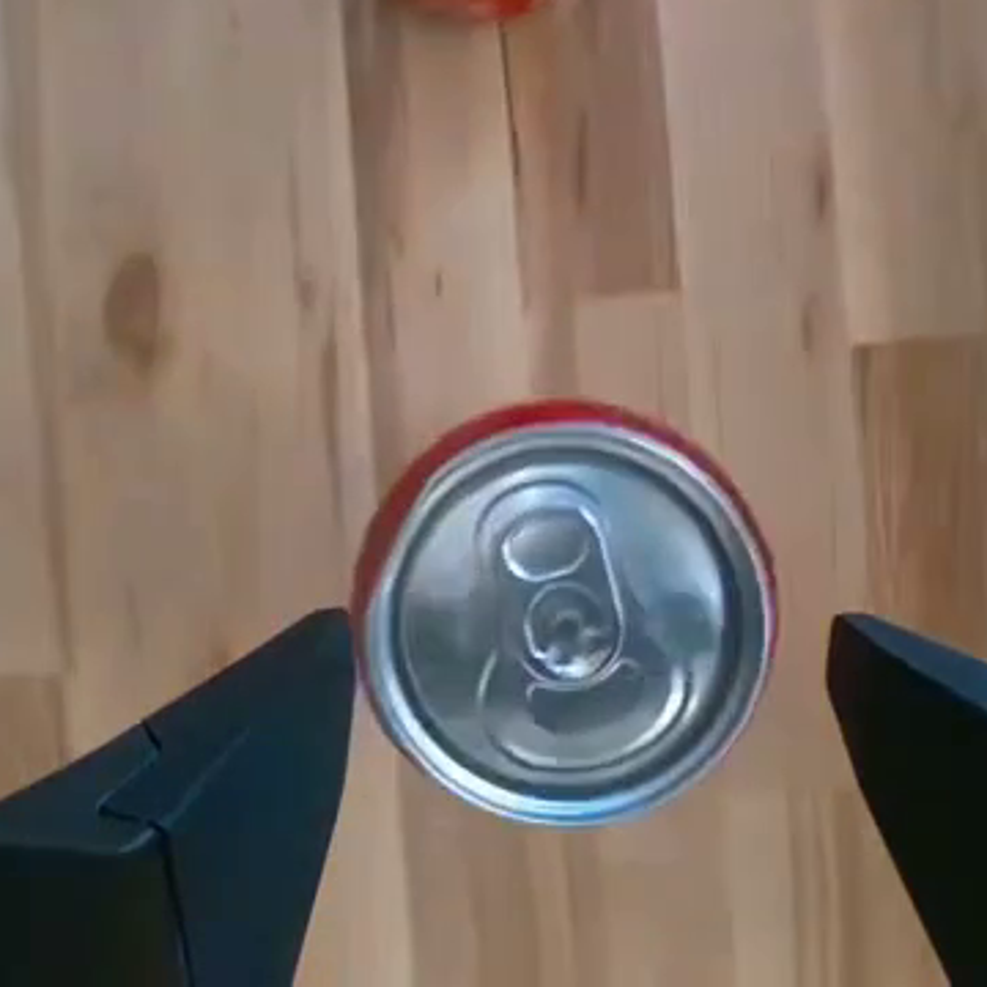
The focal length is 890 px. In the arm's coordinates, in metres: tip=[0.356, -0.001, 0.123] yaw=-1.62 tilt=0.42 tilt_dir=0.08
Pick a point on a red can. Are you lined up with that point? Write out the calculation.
Red can: at (563, 618)
Where the gripper would land: (612, 640)
Error right in the picture ≈ -0.006 m
Error up in the picture ≈ 0.003 m
Picture right, in the arm's axes = (cos(yaw), sin(yaw)) = (cos(-1.62), sin(-1.62)) = (-0.049, -0.999)
Picture up, in the arm's axes = (-sin(yaw), cos(yaw)) = (0.999, -0.049)
Move = error right × picture right + error up × picture up = -0.006 × (-0.049, -0.999) + 0.003 × (0.999, -0.049) = (0.003, 0.006) m
Goal = tip + move = (0.356, -0.001) + (0.003, 0.006) = (0.359, 0.005) m
Length of the move = √(0.003² + 0.006²) = 0.007 m
Lined up (within 0.02 m)? 0.007 < 0.02, so yes
